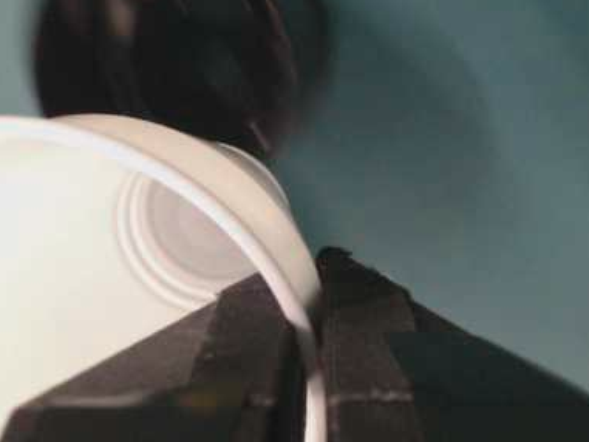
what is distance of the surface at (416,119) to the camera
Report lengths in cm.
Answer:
Around 31.0 centimeters
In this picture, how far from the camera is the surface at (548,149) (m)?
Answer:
Around 0.302 meters
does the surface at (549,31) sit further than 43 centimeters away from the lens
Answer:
No
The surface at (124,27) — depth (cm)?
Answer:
Around 28.8 centimeters
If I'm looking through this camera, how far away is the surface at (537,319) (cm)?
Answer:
Around 31.4 centimeters
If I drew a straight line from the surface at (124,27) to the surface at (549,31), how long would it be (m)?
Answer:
Around 0.127 meters
